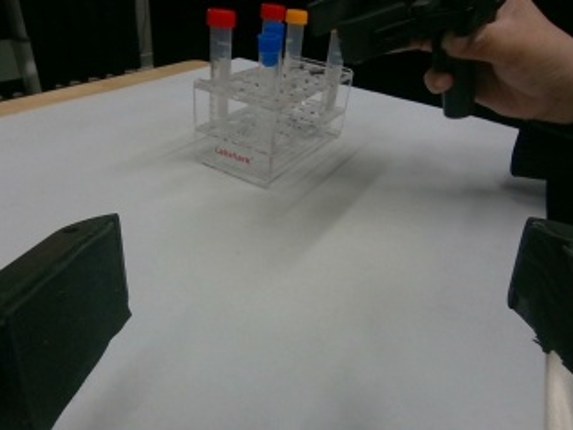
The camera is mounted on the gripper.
Let me know how far beyond the surface at (460, 400) the surface at (96, 87) sits along the viewing direction.
(a) 37 cm (b) 18 cm

(a)

Determine the distance from the surface at (485, 125) to the surface at (460, 400).
(a) 22 cm (b) 44 cm (c) 31 cm (d) 63 cm

(b)

Depth estimate for the surface at (178, 186), please.
(a) 62 cm (b) 122 cm (c) 16 cm (d) 32 cm

(d)

What's the camera's distance to the surface at (147, 401)?
(a) 17 cm (b) 26 cm

(a)

Does the surface at (192, 338) sit beyond the 30 cm mark from the camera?
(a) Yes (b) No

(b)

Kindly provide the distance between the surface at (96, 87) and the surface at (178, 186).
(a) 53 cm (b) 34 cm (c) 83 cm (d) 129 cm

(b)

How far away from the viewer does the surface at (35, 243) sit?
(a) 25 cm (b) 16 cm

(a)

